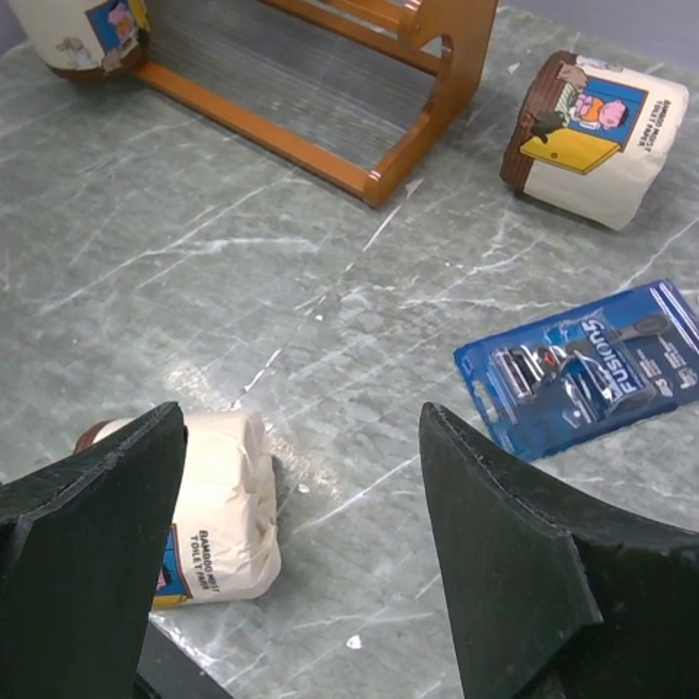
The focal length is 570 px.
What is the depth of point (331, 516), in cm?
41.0
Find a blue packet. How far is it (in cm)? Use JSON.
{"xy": [557, 382], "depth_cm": 43.3}
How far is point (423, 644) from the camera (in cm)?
37.1
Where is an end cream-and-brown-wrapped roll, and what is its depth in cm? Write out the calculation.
Pixel: (597, 124)
Edge pixels: (521, 107), (665, 164)
Apparent size = sqrt((665 - 521)^2 + (164 - 107)^2) = 155 px
Physical size: about 11.4 cm
Distance = focal length * physical size / apparent size = 570 * 11.4 / 155 = 41.9 cm
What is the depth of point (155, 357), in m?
0.475
